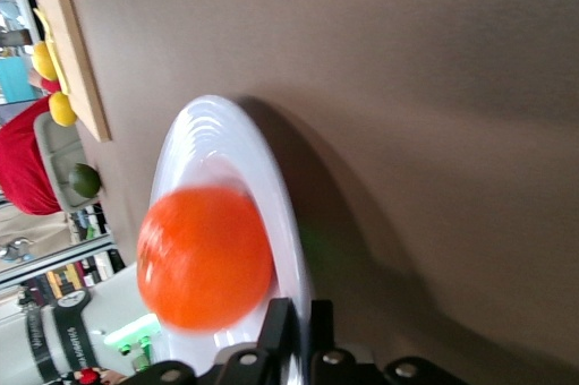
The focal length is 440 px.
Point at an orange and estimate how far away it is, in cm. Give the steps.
Pixel: (204, 250)
Endpoints: (205, 187), (205, 330)
Size in pixels = 330 − 187 = 143 px
True size ≈ 6.4 cm
Depth = focal length × true size / size in pixels = 440 × 6.4 / 143 = 19.7 cm
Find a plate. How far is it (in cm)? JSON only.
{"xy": [213, 146], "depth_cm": 22.6}
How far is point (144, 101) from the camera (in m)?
0.415
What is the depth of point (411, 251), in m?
0.150
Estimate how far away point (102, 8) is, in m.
0.454
